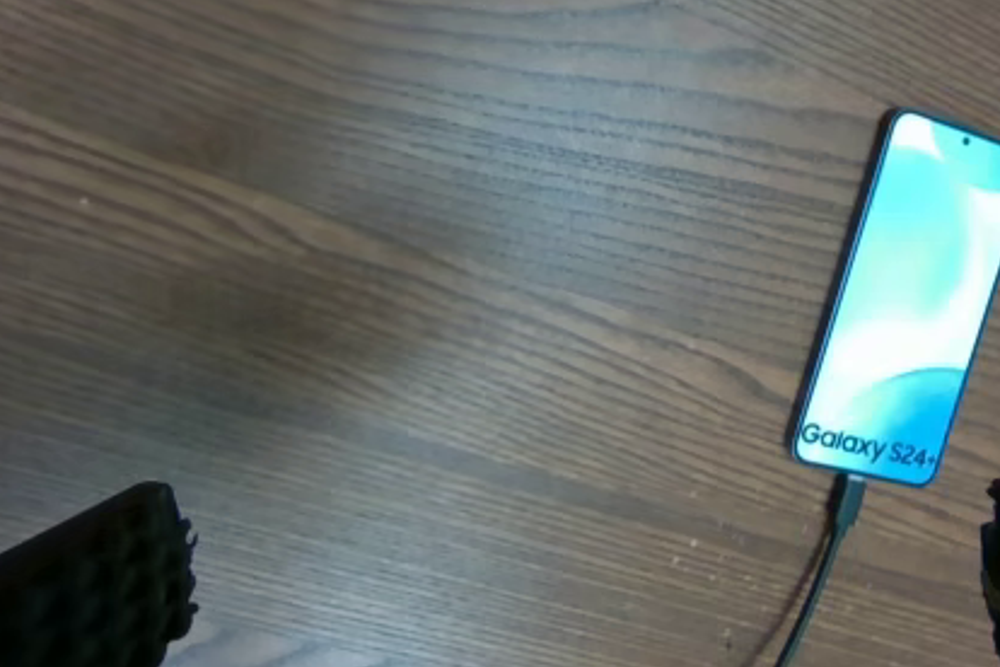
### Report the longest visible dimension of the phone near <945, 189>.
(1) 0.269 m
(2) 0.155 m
2

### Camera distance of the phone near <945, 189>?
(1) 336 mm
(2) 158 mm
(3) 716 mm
1

